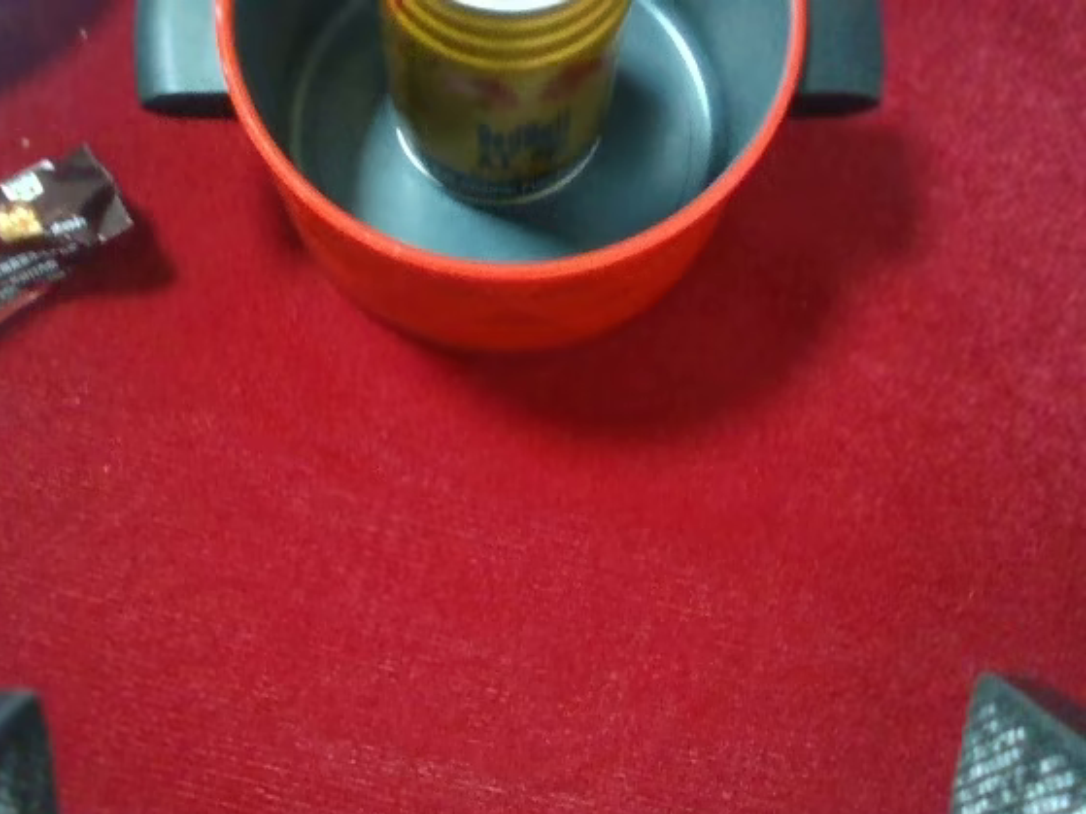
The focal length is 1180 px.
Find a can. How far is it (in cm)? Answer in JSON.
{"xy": [500, 94], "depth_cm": 29.4}
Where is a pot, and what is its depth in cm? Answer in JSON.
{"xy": [484, 292], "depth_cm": 28.8}
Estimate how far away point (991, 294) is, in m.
0.351
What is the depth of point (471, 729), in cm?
32.3
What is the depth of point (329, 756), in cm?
32.1
